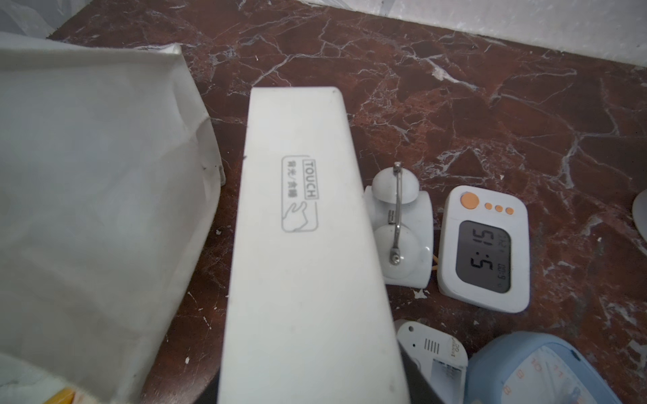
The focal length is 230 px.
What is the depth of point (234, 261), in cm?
7.1
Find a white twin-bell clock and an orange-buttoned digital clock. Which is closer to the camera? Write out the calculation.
White twin-bell clock: pixel (399, 227), depth ~ 14.7 cm
Orange-buttoned digital clock: pixel (483, 248), depth ~ 20.1 cm
Depths: 14.7 < 20.1
Closer: white twin-bell clock
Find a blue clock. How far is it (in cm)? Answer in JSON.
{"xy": [546, 371], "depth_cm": 17.0}
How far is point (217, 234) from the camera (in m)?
0.254
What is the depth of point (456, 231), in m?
0.207
